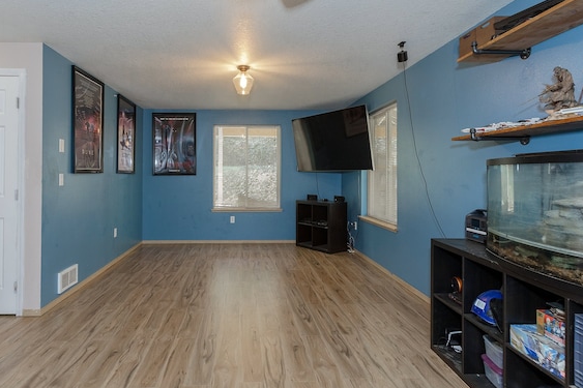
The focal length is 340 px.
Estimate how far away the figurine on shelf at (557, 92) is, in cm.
164.6
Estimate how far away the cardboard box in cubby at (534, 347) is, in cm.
150.3
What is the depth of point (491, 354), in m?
1.854
